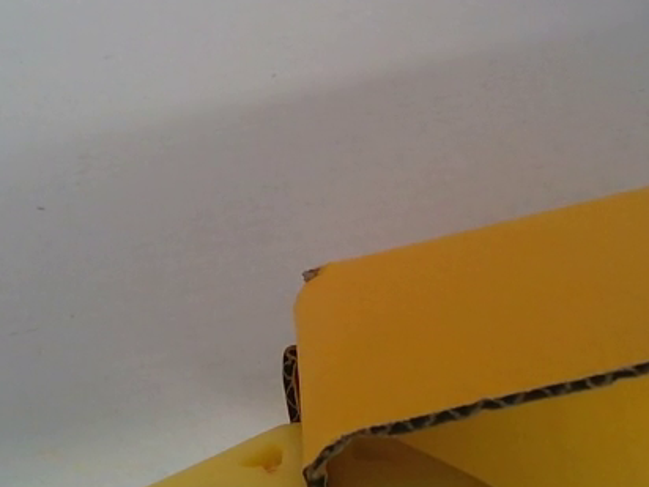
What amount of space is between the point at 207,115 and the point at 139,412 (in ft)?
0.320

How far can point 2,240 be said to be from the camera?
200 millimetres

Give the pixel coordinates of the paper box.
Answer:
[567, 325]

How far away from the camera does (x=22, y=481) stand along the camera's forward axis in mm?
189

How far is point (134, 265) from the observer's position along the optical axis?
19.8 centimetres

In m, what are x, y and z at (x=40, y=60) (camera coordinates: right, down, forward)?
(-0.098, -0.063, 0.208)

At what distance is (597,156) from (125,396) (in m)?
0.169

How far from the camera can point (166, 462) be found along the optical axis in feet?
0.621

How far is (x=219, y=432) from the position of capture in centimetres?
19.0

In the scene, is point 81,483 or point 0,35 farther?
point 0,35

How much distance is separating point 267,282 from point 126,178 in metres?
0.058

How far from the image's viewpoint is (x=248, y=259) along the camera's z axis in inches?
7.79

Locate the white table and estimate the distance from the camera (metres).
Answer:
(126, 89), 0.206 metres

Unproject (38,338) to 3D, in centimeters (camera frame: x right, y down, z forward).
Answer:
(-9.1, 3.0, 19.5)

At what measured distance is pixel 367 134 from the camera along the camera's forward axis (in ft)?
0.666

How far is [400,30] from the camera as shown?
208 millimetres

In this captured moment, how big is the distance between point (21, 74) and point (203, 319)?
106 millimetres
